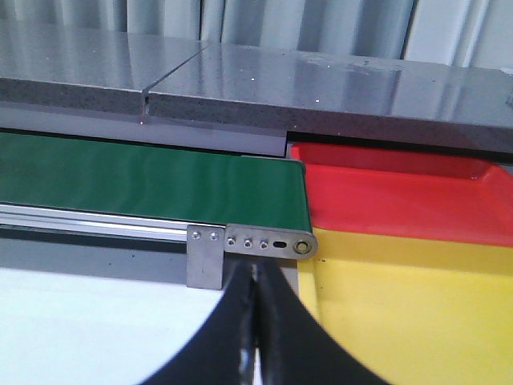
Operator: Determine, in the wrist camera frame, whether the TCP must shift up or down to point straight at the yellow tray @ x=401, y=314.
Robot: down
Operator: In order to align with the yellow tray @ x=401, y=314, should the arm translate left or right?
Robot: right
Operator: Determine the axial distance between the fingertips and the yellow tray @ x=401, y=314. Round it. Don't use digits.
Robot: nineteen centimetres
